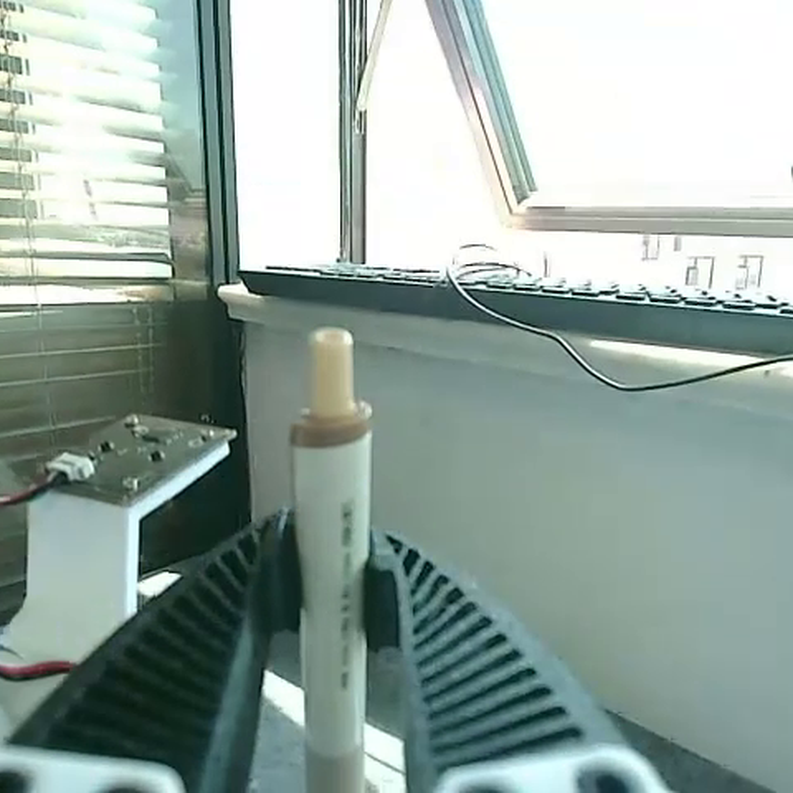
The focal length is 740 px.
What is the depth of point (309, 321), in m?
0.63
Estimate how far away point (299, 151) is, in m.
0.80
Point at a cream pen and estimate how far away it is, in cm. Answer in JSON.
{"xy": [332, 430], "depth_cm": 11.1}
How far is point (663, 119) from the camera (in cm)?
83.8
